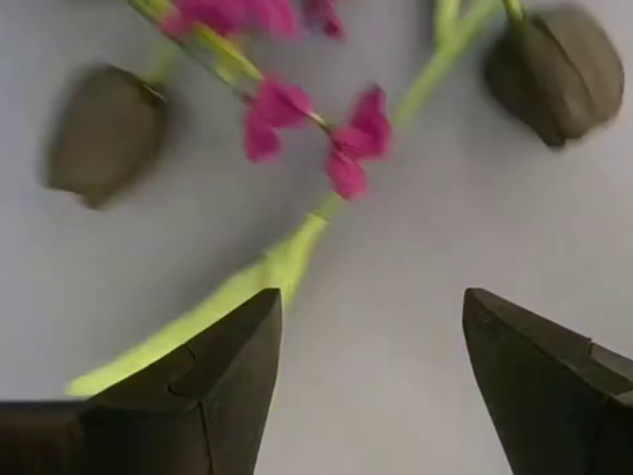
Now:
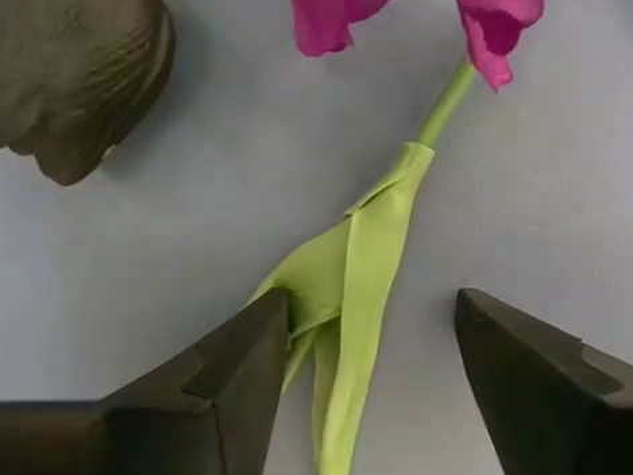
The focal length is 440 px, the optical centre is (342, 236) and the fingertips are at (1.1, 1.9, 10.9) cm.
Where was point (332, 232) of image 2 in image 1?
[258, 268]
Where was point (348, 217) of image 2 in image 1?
[267, 258]
